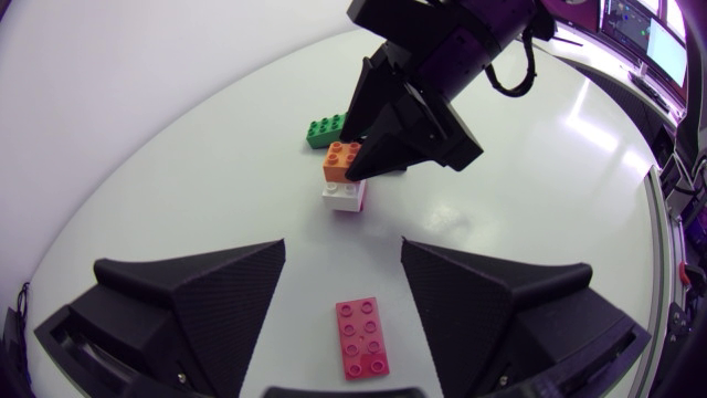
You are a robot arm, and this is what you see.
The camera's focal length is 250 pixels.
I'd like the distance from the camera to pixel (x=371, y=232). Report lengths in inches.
9.0 in

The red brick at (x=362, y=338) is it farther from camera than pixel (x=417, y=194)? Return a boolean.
false

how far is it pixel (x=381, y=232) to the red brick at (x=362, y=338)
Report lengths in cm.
10.0 cm

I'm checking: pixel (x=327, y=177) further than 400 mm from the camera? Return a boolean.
false

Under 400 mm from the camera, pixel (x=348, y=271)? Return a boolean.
true

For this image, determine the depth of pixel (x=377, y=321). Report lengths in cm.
16.3 cm

